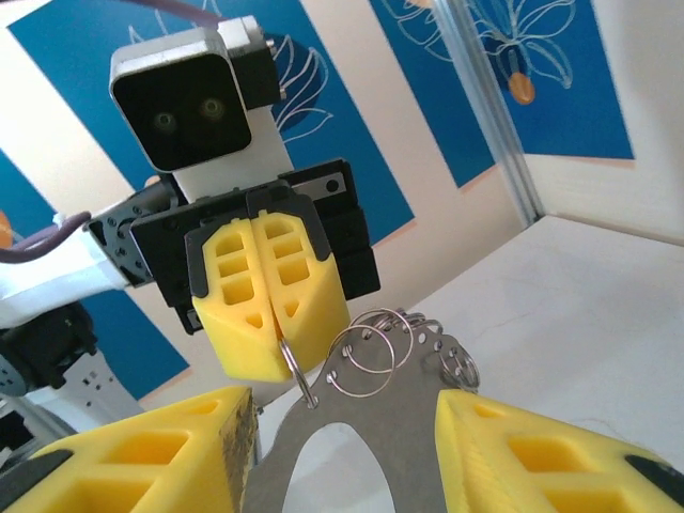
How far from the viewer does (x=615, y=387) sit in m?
0.479

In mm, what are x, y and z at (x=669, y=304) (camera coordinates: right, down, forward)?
(424, 61, 534)

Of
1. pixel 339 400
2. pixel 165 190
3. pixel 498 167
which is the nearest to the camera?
pixel 339 400

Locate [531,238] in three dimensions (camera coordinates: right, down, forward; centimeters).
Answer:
(37.6, -3.5, 82.0)

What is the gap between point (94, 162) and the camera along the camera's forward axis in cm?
68.8

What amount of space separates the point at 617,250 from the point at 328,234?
0.647 metres

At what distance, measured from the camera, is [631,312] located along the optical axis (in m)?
0.554

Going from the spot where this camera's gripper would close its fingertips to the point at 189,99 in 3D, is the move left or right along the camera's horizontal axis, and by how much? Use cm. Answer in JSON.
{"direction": "left", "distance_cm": 5.6}

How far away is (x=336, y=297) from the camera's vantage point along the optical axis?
0.143 metres

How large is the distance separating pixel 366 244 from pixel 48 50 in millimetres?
698

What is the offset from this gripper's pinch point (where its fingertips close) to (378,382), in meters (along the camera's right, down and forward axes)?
(0.011, 0.006, 0.039)

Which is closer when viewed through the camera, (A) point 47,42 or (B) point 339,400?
(B) point 339,400

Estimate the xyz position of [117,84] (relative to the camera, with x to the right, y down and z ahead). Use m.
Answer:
(-0.075, -0.058, 0.140)

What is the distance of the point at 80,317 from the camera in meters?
0.437

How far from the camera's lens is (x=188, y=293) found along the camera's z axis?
193mm

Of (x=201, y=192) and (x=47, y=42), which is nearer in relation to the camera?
(x=201, y=192)

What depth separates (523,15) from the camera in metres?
0.639

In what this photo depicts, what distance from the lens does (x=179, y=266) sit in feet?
0.611

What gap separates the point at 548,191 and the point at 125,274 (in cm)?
80.3

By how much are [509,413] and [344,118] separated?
75.0 centimetres

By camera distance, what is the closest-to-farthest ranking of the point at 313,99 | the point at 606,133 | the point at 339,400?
1. the point at 339,400
2. the point at 606,133
3. the point at 313,99

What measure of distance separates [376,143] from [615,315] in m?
0.483

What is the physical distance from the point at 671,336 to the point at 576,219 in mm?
360

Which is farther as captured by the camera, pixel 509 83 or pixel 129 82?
pixel 509 83

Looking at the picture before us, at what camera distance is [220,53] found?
145mm

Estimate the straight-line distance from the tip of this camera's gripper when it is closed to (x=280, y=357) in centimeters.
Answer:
3.6

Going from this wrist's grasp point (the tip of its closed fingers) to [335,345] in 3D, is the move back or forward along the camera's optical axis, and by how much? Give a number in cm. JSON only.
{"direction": "forward", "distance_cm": 4.3}
